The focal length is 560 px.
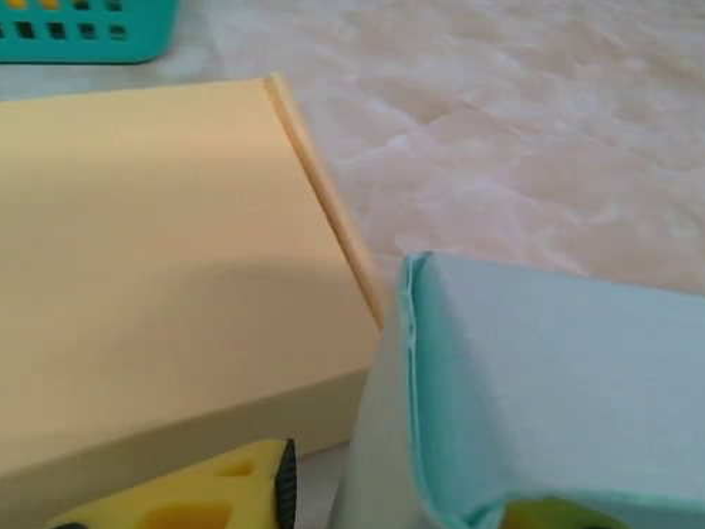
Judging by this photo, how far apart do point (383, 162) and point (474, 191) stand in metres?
0.037

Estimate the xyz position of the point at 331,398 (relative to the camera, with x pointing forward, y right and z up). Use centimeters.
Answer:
(12.1, -0.4, -2.9)

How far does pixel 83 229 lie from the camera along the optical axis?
0.124m

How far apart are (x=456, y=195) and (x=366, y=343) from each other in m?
0.113

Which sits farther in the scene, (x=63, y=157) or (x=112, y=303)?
(x=63, y=157)

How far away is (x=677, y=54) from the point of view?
0.325 meters

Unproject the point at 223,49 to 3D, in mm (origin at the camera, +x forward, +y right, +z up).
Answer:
(246, -57, 96)

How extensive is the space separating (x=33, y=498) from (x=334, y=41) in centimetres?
22.8

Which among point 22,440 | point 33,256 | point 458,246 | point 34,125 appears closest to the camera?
point 22,440

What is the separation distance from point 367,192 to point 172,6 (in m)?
0.103

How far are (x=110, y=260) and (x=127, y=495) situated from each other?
0.064 m

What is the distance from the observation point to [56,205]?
0.126 metres

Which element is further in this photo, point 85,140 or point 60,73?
point 60,73

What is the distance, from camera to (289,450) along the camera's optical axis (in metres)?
0.087

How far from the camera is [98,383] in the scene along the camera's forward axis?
10.4cm

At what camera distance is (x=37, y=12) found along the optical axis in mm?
190

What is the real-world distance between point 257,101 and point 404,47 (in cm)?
13.7

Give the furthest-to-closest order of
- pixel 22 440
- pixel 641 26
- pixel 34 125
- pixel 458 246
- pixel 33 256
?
pixel 641 26
pixel 458 246
pixel 34 125
pixel 33 256
pixel 22 440

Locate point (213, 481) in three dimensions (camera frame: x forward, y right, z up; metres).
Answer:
(0.074, -0.018, -0.029)

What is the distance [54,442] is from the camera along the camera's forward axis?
0.096 metres

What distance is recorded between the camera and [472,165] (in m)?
0.230

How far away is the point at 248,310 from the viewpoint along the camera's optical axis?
12.0cm

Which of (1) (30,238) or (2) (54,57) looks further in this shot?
(2) (54,57)
